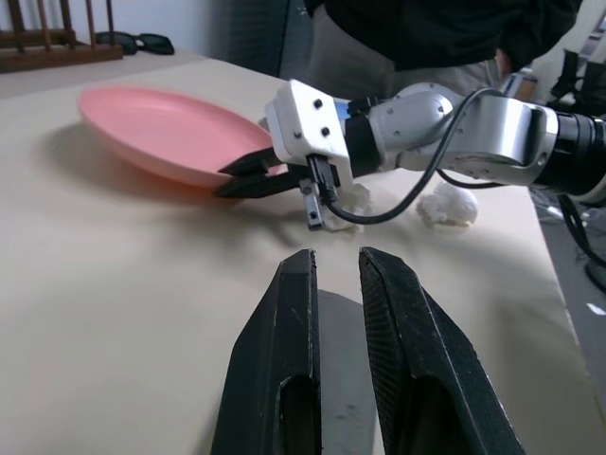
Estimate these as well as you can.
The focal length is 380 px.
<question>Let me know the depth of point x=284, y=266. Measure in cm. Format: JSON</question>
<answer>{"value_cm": 8.5}</answer>
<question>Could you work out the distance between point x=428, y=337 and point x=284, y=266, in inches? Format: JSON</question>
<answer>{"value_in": 1.4}</answer>
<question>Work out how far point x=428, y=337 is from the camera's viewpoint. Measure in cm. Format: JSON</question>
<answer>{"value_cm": 6.4}</answer>
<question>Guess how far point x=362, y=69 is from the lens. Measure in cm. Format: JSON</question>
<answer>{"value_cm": 84.6}</answer>
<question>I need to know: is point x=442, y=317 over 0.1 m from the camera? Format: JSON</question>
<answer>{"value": false}</answer>
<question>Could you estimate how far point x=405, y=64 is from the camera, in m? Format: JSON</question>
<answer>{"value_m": 0.814}</answer>
